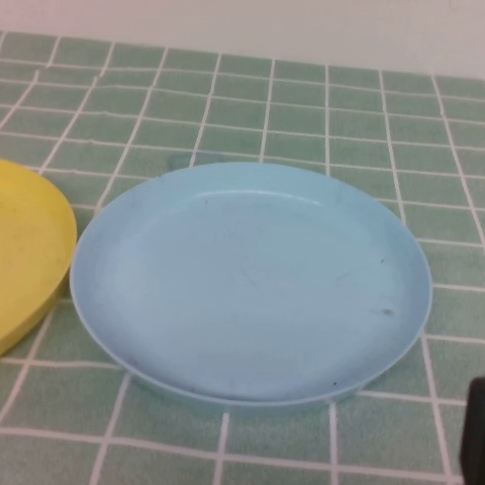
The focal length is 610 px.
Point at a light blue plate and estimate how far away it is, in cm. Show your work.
Position in the image: (251, 279)
Edges: (70, 288), (431, 280)
Apparent size = √((431 - 70)² + (288 - 280)²) = 361 px
Real size ≈ 19.0 cm
Distance from the camera = focal length · real size / apparent size = 610 · 19.0 / 361 = 32.1 cm
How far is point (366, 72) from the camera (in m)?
0.582
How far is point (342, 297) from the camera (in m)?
0.336
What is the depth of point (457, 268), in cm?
37.1
